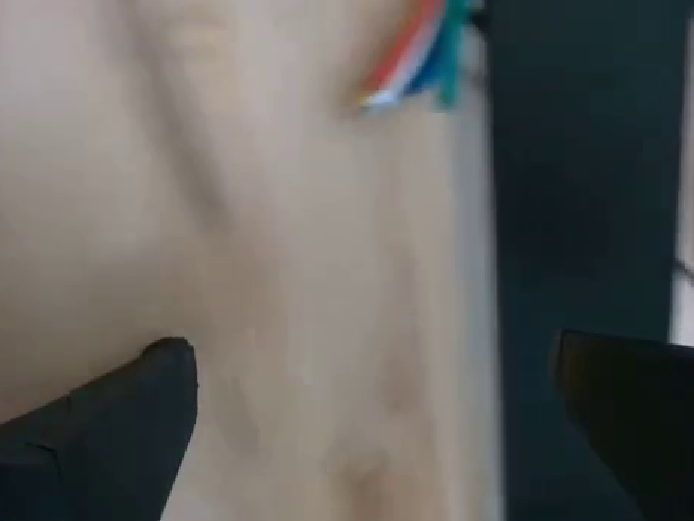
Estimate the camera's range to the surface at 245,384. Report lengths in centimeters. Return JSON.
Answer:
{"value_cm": 11.5}
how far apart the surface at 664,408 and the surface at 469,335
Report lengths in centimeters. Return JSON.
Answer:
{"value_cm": 9.0}
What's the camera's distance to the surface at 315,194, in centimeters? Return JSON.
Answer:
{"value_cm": 12.2}
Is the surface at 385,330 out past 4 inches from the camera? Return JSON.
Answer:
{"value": true}
